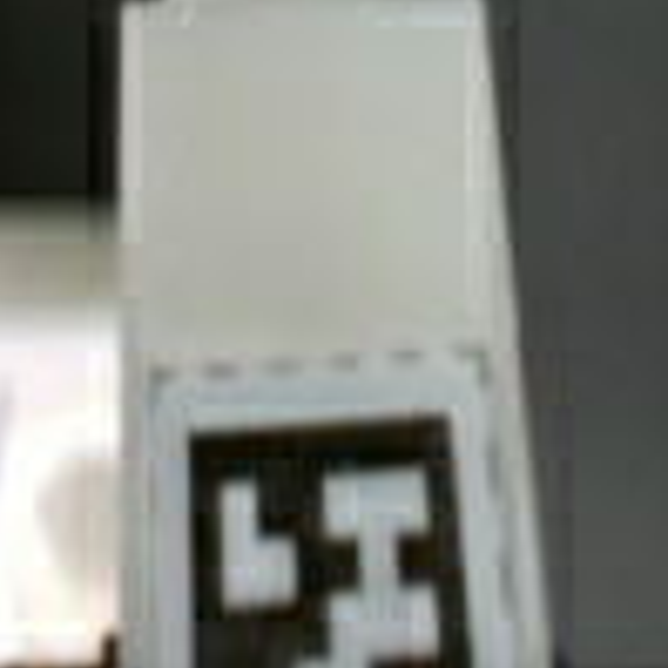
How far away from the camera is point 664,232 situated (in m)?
0.207

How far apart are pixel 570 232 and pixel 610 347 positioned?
15 mm

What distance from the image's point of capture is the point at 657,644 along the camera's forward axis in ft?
0.718

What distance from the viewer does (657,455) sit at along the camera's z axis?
21.3 centimetres

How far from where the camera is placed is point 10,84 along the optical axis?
17.8 centimetres

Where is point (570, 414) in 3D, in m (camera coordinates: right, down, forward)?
(0.045, 0.008, 0.208)

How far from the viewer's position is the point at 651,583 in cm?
21.7

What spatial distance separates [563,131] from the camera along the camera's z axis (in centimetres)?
20.0

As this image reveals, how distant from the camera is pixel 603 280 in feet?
0.675

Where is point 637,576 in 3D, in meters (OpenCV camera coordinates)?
(0.059, 0.026, 0.216)

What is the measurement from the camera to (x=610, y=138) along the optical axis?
7.95 inches

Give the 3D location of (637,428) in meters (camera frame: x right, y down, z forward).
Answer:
(0.058, 0.010, 0.211)

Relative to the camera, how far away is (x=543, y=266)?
0.203 meters
